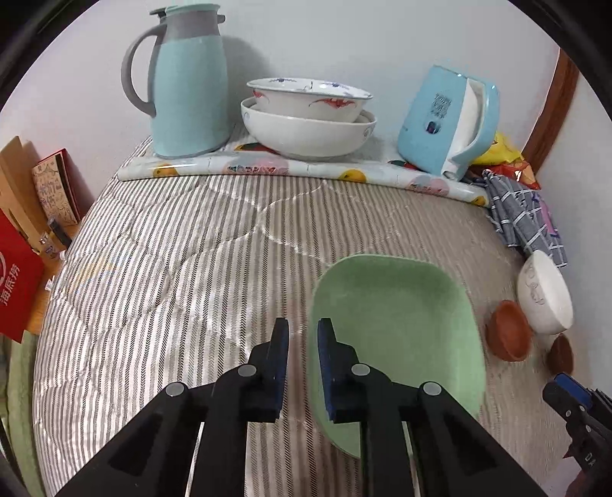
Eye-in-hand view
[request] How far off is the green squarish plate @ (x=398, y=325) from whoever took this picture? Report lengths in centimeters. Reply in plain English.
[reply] Its depth is about 17.0 cm.
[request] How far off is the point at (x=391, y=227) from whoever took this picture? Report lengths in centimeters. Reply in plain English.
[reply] Its depth is about 25.6 cm.
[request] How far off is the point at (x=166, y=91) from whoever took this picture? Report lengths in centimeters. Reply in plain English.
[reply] Its depth is about 20.2 cm.
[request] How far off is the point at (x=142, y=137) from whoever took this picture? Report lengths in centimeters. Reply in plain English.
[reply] Its depth is about 35.5 cm.
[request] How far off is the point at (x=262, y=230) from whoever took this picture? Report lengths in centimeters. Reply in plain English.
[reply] Its depth is about 23.1 cm.
